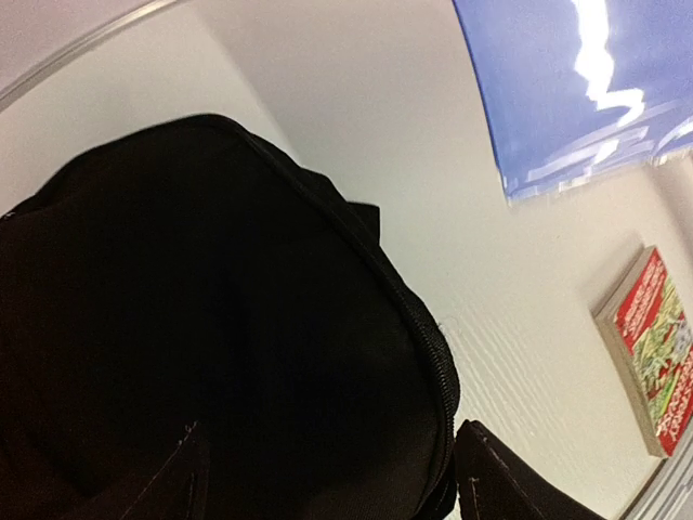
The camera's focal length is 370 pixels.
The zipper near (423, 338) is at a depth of 142 mm.
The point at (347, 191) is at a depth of 272 mm.
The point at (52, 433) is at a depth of 123 mm.
